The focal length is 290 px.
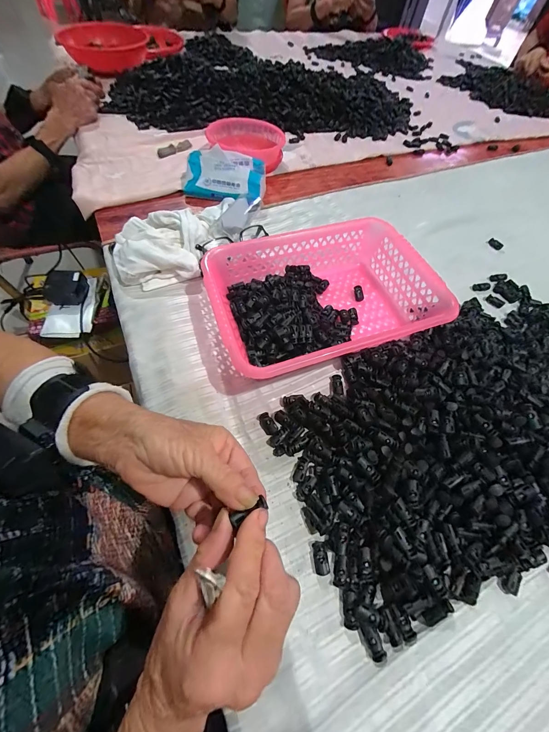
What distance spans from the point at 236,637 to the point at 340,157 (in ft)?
2.98

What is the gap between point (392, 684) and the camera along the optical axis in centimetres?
25.5

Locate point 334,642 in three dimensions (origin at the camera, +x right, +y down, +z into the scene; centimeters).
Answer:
(5.3, 23.9, 27.5)

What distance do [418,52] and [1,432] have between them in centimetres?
222.2

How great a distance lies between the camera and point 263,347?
0.38 metres

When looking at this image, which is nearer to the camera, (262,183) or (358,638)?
(358,638)

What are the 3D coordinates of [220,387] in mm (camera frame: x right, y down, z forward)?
(-71, 23, 381)

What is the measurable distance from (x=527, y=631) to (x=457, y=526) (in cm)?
9.5

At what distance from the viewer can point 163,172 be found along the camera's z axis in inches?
24.62

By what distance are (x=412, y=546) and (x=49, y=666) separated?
285mm

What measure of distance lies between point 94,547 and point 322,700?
22.2 centimetres

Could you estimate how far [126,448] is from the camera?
224mm

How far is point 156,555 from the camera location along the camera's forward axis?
0.33 meters

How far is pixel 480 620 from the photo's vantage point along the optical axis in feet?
0.92

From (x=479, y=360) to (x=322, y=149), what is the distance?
681 mm

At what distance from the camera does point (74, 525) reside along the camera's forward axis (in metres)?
0.25

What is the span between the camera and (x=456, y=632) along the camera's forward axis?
10.79 inches

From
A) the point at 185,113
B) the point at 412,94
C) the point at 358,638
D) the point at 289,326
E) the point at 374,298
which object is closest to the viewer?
the point at 358,638

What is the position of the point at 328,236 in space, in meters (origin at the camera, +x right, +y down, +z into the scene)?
(0.084, -0.208, 0.443)

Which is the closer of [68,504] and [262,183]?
[68,504]

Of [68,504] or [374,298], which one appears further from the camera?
[374,298]

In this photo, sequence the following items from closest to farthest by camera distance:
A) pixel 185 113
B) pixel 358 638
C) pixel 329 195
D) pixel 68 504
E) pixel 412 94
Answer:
pixel 68 504 < pixel 358 638 < pixel 329 195 < pixel 185 113 < pixel 412 94

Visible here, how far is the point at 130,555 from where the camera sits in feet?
1.01
